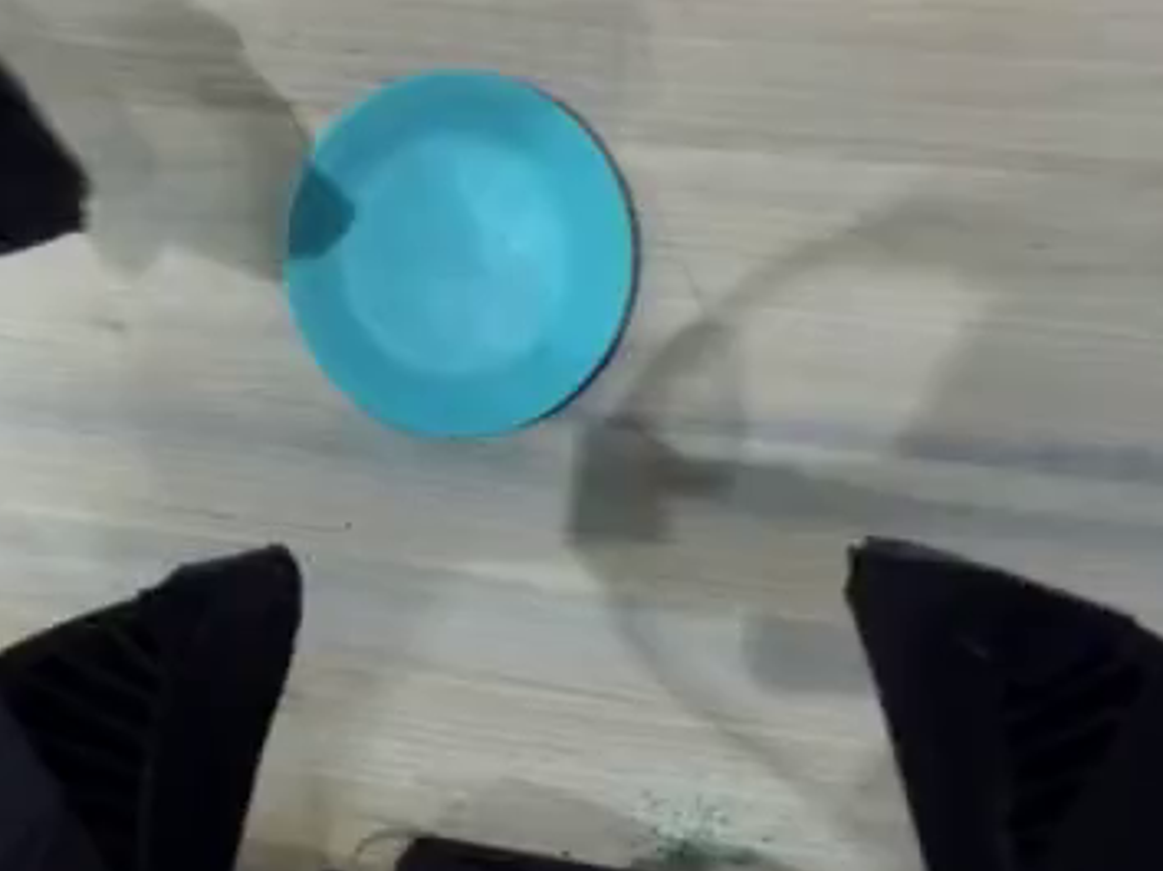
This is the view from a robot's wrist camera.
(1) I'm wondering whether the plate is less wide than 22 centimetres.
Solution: Yes.
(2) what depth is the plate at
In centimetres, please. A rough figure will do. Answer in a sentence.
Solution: The plate sits about 39 centimetres away.
